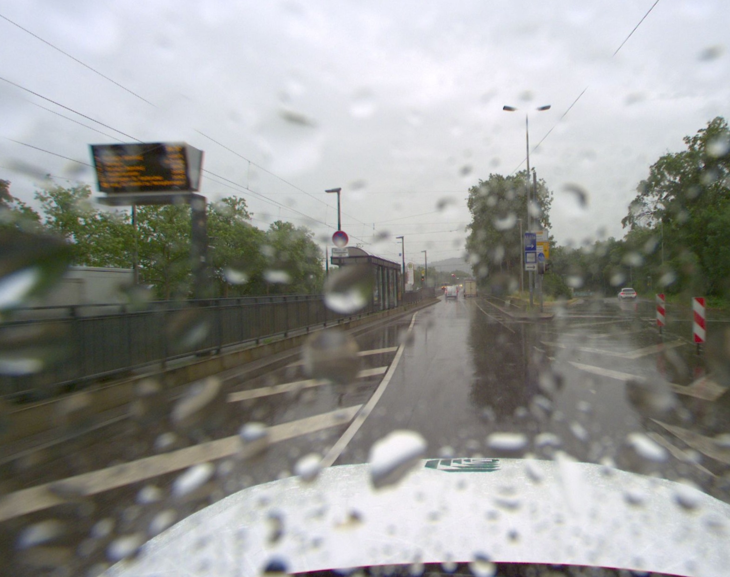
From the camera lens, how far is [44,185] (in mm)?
39069

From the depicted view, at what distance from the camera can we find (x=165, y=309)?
288 inches

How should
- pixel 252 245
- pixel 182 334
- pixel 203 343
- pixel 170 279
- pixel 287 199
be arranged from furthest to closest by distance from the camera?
pixel 252 245
pixel 170 279
pixel 287 199
pixel 203 343
pixel 182 334

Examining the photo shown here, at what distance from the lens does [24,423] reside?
5087mm

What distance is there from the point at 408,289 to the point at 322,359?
904 inches

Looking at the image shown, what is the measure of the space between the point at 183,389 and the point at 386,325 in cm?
1247

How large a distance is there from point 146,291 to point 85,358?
66.6 metres

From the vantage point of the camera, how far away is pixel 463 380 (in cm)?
735

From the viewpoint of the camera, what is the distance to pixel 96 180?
8.64 m

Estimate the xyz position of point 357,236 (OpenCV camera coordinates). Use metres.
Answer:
(-0.09, -1.83, 16.55)

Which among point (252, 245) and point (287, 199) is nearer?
point (287, 199)

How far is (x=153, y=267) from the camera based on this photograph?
48865 millimetres

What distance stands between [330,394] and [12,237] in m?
41.5

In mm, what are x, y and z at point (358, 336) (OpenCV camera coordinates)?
(-57, 1557, 15372)

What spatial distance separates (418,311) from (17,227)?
28305 mm

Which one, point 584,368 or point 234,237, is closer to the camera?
point 584,368

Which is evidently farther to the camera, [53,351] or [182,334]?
[182,334]

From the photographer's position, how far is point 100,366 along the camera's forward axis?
6.14 m

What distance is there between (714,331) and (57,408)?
1111 centimetres

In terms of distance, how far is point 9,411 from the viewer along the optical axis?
513cm

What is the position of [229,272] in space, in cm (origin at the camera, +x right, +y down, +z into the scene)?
(-1641, -205, 6279)

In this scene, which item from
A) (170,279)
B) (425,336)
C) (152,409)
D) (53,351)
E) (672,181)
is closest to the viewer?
(53,351)

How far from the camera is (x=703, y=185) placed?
26275mm
